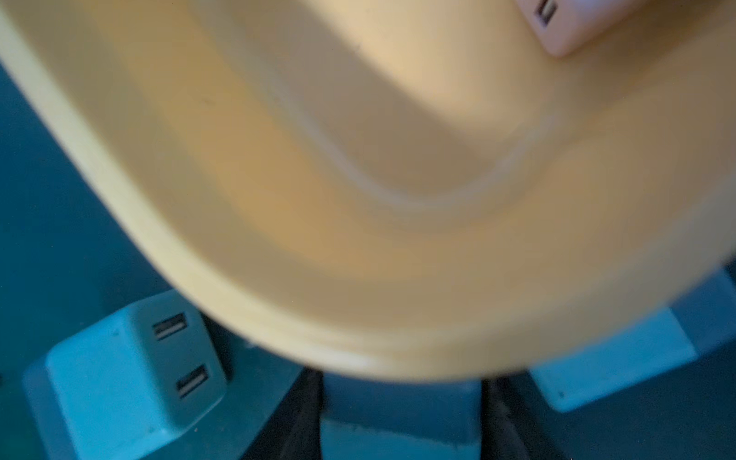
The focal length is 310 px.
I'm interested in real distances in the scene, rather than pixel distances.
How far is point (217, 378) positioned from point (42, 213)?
0.324 ft

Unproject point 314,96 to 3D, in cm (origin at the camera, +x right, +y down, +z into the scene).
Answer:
(-1.7, -4.1, 10.0)

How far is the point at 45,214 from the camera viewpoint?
136 millimetres

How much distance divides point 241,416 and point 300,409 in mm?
52

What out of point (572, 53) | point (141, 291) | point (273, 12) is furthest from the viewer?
point (141, 291)

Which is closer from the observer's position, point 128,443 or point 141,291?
point 128,443

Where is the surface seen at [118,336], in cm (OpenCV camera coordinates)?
(-7.2, 2.8, 9.9)

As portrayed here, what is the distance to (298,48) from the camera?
10.1 centimetres

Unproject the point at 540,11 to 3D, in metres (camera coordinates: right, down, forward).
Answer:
(0.045, -0.054, 0.074)

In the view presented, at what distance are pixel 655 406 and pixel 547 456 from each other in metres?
0.051

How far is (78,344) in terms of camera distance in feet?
0.332

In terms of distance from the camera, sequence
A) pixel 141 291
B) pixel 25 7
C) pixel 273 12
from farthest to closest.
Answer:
pixel 141 291
pixel 273 12
pixel 25 7

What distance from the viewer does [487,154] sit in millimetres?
89

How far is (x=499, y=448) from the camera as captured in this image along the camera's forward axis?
77 mm

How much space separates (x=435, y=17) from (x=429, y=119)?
0.097ft

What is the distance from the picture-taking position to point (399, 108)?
0.310 ft

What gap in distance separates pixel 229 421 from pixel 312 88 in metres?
0.113

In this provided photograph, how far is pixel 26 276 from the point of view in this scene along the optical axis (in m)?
0.139

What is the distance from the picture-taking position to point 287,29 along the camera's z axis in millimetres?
101

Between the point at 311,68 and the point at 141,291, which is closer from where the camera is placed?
the point at 311,68

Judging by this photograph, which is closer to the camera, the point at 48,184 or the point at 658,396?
the point at 658,396

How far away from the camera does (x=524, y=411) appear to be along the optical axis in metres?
0.074
